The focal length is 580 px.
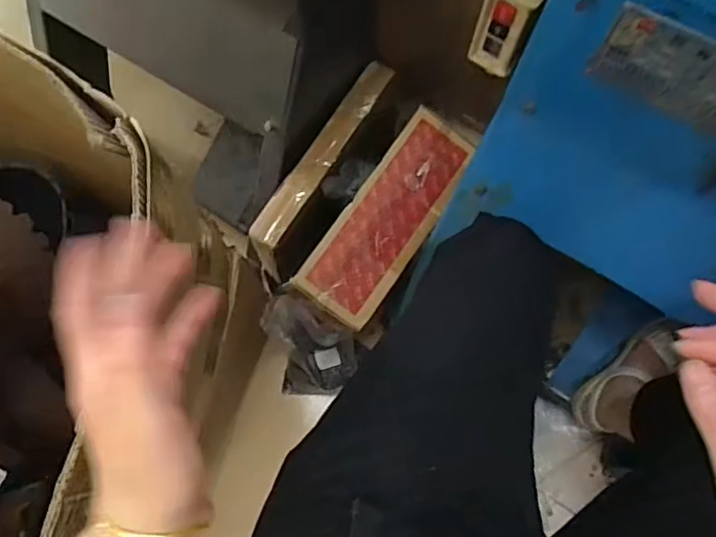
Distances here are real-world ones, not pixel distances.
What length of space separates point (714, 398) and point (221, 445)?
878 mm

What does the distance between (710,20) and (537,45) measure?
0.519ft

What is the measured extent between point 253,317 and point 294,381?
13.4 centimetres

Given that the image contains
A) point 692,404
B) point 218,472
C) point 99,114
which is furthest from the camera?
point 218,472

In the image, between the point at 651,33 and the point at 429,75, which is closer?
the point at 651,33

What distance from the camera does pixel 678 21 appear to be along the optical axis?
1.427 ft

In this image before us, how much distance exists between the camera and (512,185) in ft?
2.25

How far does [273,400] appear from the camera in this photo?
1026 mm

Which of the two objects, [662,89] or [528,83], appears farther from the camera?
[528,83]

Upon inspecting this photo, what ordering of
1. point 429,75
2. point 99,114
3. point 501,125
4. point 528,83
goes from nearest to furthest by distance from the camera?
point 99,114 → point 528,83 → point 501,125 → point 429,75

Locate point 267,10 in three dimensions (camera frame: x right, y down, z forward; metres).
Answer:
(-0.107, -0.305, 0.682)

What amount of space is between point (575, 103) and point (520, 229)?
0.455 ft

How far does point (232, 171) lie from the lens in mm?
1029

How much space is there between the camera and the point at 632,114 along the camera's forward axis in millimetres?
539

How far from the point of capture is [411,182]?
0.81m

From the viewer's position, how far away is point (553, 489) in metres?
1.00

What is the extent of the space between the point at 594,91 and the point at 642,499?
35.8 centimetres

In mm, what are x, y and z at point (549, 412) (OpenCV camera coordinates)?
(344, 258, 1035)

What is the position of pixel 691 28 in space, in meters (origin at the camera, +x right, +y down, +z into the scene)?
(0.249, -0.179, 0.432)

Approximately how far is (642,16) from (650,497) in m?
0.37

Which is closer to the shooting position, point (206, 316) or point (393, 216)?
point (206, 316)

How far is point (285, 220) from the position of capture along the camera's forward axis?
78.3 cm

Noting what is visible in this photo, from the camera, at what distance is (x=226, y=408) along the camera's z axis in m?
1.02
